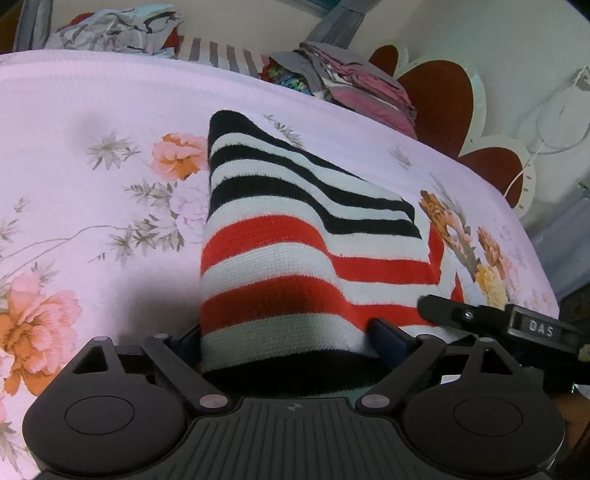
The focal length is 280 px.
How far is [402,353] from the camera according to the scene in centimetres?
10.1

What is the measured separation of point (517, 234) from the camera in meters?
0.585

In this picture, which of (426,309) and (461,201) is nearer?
(426,309)

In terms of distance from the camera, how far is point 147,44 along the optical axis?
2.474 ft

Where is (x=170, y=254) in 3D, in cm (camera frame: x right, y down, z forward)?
(-7.7, -0.1, 15.8)

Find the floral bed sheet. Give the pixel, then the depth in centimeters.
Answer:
[92,122], 17.3 centimeters

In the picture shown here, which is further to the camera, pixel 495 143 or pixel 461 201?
pixel 495 143

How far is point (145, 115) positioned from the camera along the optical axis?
20.7 cm

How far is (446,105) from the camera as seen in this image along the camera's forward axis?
1045 millimetres

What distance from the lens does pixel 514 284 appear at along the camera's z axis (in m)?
0.408

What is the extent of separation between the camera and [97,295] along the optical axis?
12.1cm

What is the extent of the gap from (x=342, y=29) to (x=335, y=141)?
5.186 feet

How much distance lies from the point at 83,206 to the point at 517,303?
60.5 cm

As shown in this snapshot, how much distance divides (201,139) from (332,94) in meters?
0.724

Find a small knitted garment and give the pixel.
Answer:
[295, 236]

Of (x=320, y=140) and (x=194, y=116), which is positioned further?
(x=320, y=140)

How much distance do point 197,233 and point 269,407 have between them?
14.1cm

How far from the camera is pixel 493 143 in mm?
869

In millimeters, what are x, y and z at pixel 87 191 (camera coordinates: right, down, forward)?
(-146, -46, 149)
